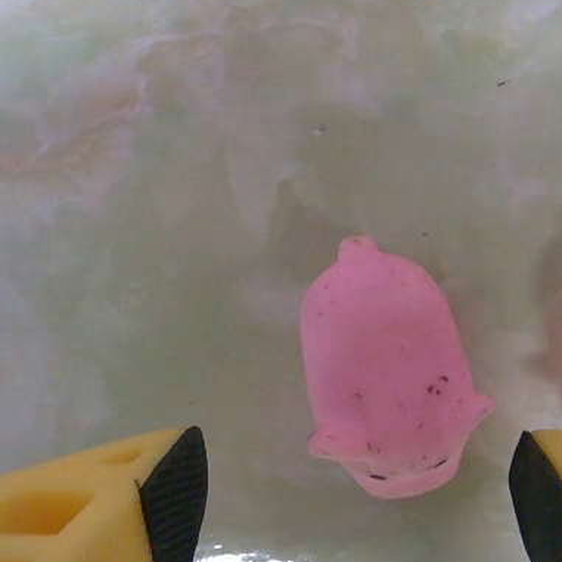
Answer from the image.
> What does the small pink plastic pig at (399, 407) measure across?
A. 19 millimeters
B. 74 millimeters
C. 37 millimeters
C. 37 millimeters
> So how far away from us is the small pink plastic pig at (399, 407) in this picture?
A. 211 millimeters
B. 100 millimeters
B. 100 millimeters
